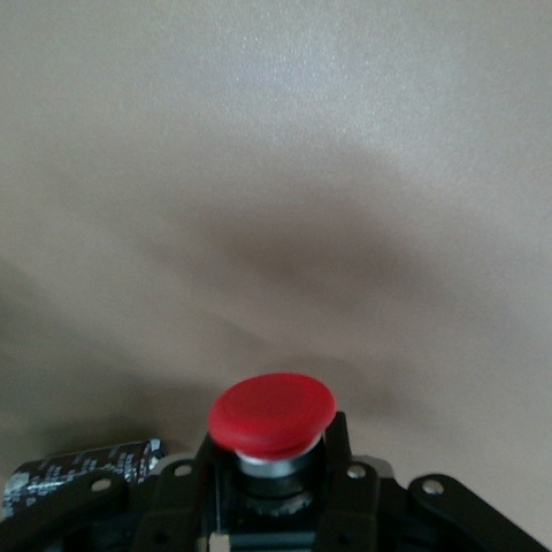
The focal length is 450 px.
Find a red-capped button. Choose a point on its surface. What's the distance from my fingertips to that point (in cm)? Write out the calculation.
Where the fingertips would meet: at (284, 439), depth ≈ 16.4 cm
Red-capped button: at (270, 416), depth ≈ 12.7 cm
Forward = object depth - fingertip depth = 12.7 - 16.4 = -3.7 cm
Right of the fingertips ≈ -0.1 cm
Down from the fingertips ≈ -2.0 cm
Straight-line distance = √(forward² + right² + down²) = √((-3.7)² + (-0.1)² + (-2.0)²) = 4.2 cm
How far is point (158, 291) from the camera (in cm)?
18.6
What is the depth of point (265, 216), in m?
0.18
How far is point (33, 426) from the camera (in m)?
0.21
